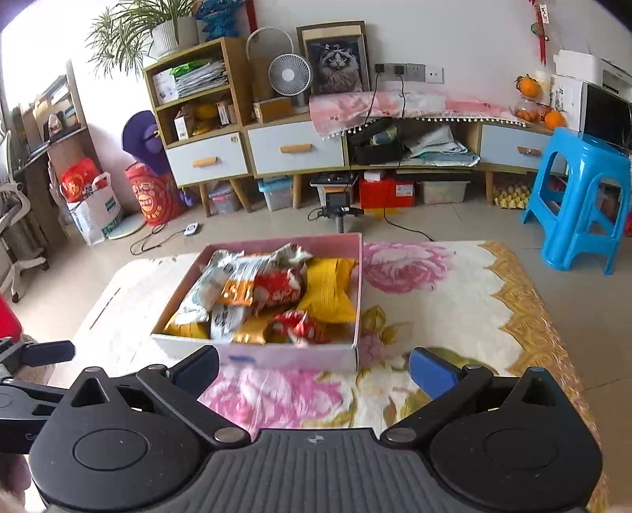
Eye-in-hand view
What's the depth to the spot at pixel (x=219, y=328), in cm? 32.5 cm
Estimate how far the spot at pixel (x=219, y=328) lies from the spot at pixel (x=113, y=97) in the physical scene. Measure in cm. 169.6 cm
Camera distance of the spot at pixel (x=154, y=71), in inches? 34.3 in
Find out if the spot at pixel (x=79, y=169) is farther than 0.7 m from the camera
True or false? True
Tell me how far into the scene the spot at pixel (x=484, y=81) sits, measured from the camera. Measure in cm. 95.5 cm
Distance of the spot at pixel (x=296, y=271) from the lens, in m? 0.336 m
